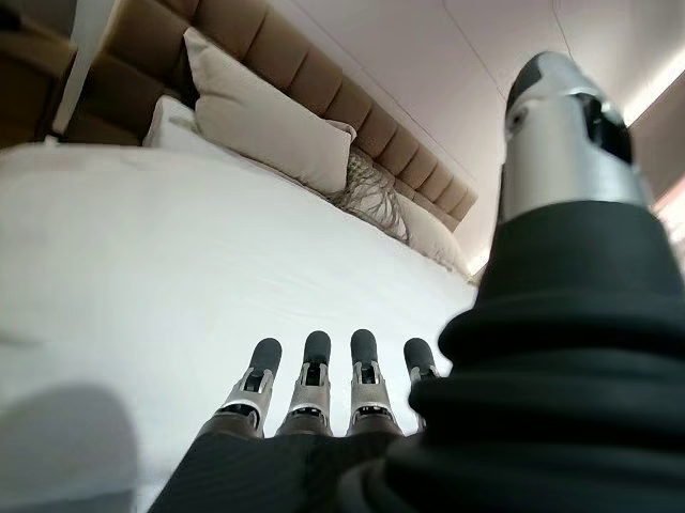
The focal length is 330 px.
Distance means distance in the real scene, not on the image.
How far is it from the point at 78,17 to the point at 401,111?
1.391 meters

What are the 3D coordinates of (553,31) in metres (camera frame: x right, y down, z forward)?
(1.159, -1.301, 1.826)

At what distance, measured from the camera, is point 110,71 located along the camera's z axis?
1010mm

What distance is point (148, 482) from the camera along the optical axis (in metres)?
0.262

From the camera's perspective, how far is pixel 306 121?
1252 mm

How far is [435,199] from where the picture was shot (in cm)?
208.2

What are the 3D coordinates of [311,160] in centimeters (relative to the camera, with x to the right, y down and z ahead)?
(-12.1, -39.1, 123.1)

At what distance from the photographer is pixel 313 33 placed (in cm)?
138.3

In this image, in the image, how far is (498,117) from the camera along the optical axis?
6.879 ft

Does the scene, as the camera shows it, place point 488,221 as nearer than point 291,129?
No

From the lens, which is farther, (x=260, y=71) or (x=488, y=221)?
(x=488, y=221)

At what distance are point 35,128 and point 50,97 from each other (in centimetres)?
9.3

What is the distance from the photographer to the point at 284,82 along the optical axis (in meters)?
1.298

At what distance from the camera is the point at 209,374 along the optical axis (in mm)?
316

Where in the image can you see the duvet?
(161, 247)

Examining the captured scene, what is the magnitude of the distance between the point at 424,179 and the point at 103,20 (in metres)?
1.556

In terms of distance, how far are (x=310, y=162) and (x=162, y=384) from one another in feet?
3.465

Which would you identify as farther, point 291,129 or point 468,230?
point 468,230
